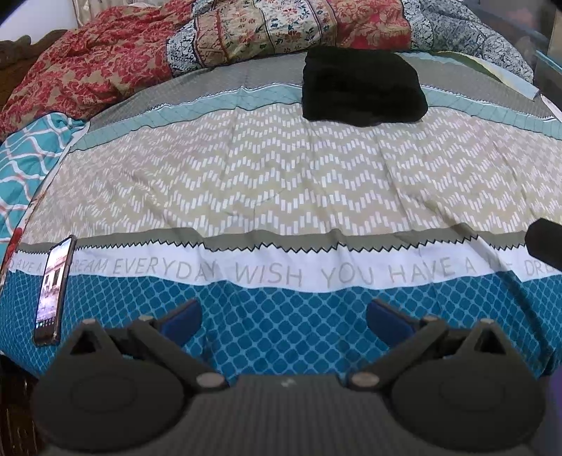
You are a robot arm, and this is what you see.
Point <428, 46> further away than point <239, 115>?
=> Yes
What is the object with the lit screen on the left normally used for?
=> It is a phone, normally used for calls, messages and apps.
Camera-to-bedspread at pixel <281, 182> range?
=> 11.3 inches
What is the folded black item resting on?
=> The folded black item is on top of the patterned bedspread.
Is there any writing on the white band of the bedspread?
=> Yes, there is.
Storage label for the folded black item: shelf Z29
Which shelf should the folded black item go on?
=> Shelf Z29
